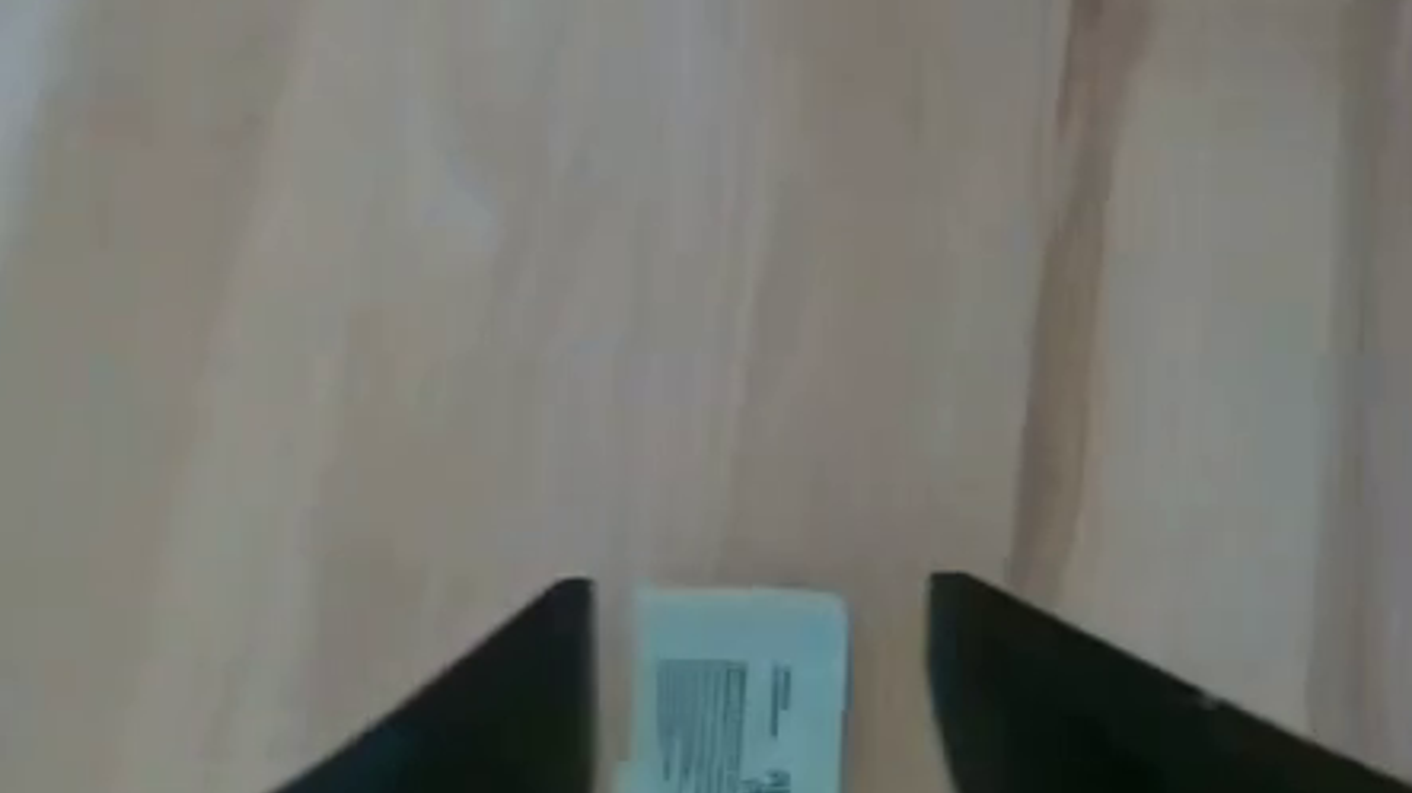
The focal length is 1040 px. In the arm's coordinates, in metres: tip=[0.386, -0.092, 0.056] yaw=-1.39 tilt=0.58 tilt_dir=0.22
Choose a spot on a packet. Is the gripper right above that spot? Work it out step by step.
Packet: pixel (741, 778)
Going straight down, the gripper lands at: (731, 632)
Gap right in the image ≈ 0.001 m
Gap up in the image ≈ -0.024 m
Image right, in the arm's axes = (cos(yaw), sin(yaw)) = (cos(-1.39), sin(-1.39)) = (0.180, -0.984)
Image up, in the arm's axes = (-sin(yaw), cos(yaw)) = (0.984, 0.180)
Move = gap right * image right + gap up * image up = 0.001 * (0.180, -0.984) + (-0.024) * (0.984, 0.180) = (-0.023, -0.005) m
Goal = tip + move = (0.386, -0.092) + (-0.023, -0.005) = (0.363, -0.097) m
Distance to move = sqrt((-0.023)^2 + (-0.005)^2) = 0.024 m
Lined up (within 0.02 m)? 0.024 >= 0.02, so no
